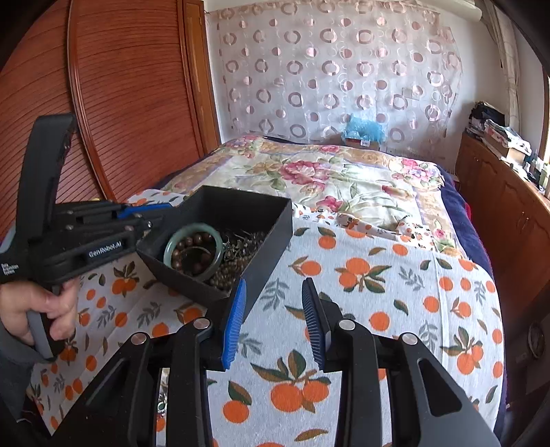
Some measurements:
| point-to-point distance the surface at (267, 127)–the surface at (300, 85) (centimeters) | 57 |
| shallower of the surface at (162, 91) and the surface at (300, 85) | surface at (162, 91) |
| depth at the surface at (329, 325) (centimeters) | 8 |
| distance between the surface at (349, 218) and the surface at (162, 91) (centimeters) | 111 |
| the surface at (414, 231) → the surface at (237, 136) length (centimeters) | 207 |
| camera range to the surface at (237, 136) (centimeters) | 213 |
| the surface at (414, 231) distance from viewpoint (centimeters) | 55 |
